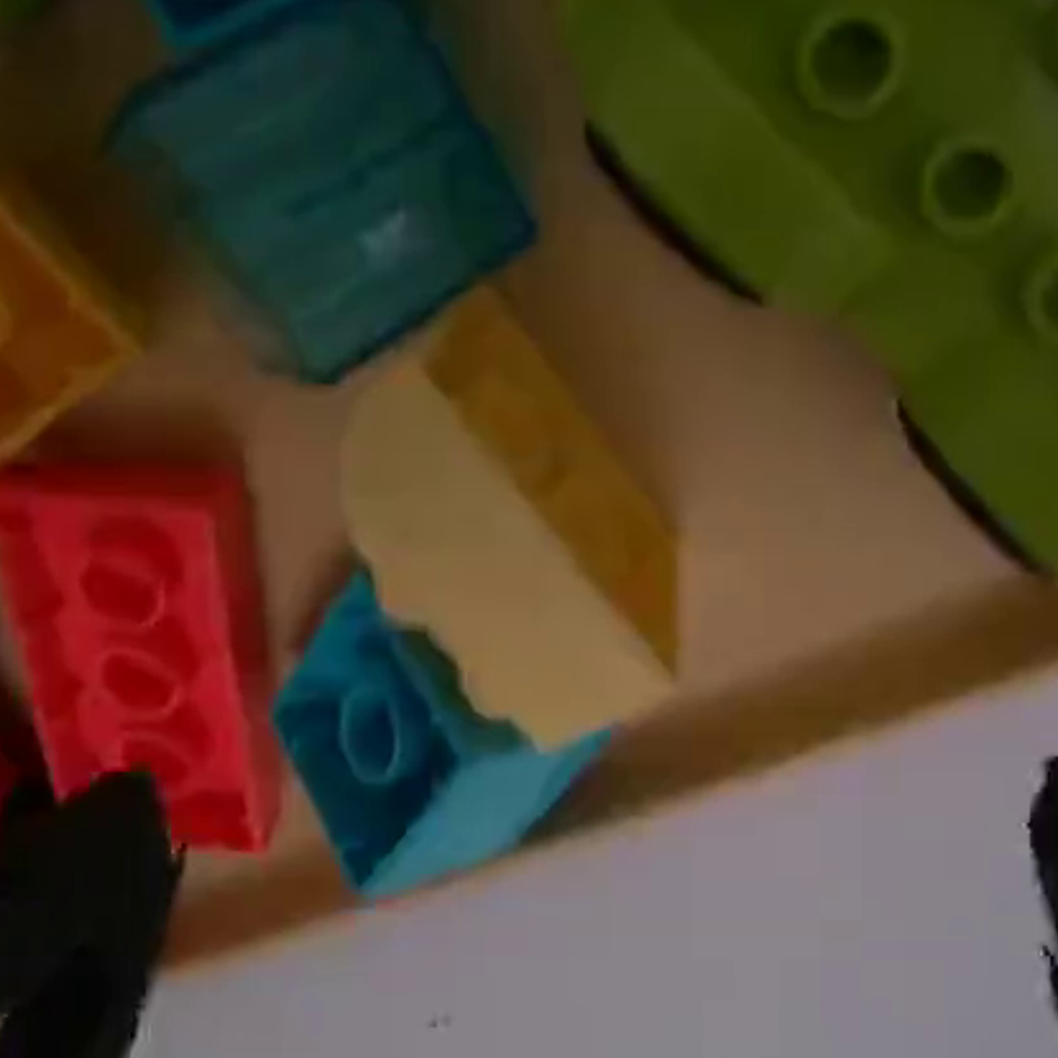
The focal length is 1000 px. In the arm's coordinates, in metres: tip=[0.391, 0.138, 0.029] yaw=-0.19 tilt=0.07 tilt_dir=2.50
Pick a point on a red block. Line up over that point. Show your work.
Red block: pixel (123, 560)
Spot straight below the gripper: (616, 689)
Offset right in the image ≈ -0.066 m
Offset up in the image ≈ 0.004 m
Image right, in the arm's axes = (cos(yaw), sin(yaw)) = (cos(-0.19), sin(-0.19)) = (0.982, -0.189)
Image up, in the arm's axes = (-sin(yaw), cos(yaw)) = (0.189, 0.982)
Move = offset right × image right + offset up × image up = -0.066 × (0.982, -0.189) + 0.004 × (0.189, 0.982) = (-0.064, 0.016) m
Goal = tip + move = (0.391, 0.138) + (-0.064, 0.016) = (0.327, 0.154) m
Length of the move = √((-0.064)² + 0.016²) = 0.066 m
Lined up before moving (within 0.02 m)? 0.066 ≥ 0.02, so no
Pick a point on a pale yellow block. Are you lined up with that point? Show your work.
Pale yellow block: pixel (509, 540)
Spot straight below the gripper: (616, 689)
Offset right in the image ≈ -0.011 m
Offset up in the image ≈ 0.019 m
Image right, in the arm's axes = (cos(yaw), sin(yaw)) = (cos(-0.19), sin(-0.19)) = (0.982, -0.189)
Image up, in the arm's axes = (-sin(yaw), cos(yaw)) = (0.189, 0.982)
Move = offset right × image right + offset up × image up = -0.011 × (0.982, -0.189) + 0.019 × (0.189, 0.982) = (-0.007, 0.021) m
Goal = tip + move = (0.391, 0.138) + (-0.007, 0.021) = (0.384, 0.159) m
Length of the move = √((-0.007)² + 0.021²) = 0.022 m
Lined up (within 0.02 m)? 0.022 ≥ 0.02, so no
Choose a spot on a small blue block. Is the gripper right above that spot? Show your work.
Small blue block: pixel (422, 788)
Spot straight below the gripper: (616, 689)
Offset right in the image ≈ -0.027 m
Offset up in the image ≈ -0.025 m
Image right, in the arm's axes = (cos(yaw), sin(yaw)) = (cos(-0.19), sin(-0.19)) = (0.982, -0.189)
Image up, in the arm's axes = (-sin(yaw), cos(yaw)) = (0.189, 0.982)
Move = offset right × image right + offset up × image up = -0.027 × (0.982, -0.189) + (-0.025) × (0.189, 0.982) = (-0.031, -0.019) m
Goal = tip + move = (0.391, 0.138) + (-0.031, -0.019) = (0.360, 0.119) m
Length of the move = √((-0.031)² + (-0.019)²) = 0.036 m
Lined up (within 0.02 m)? 0.036 ≥ 0.02, so no
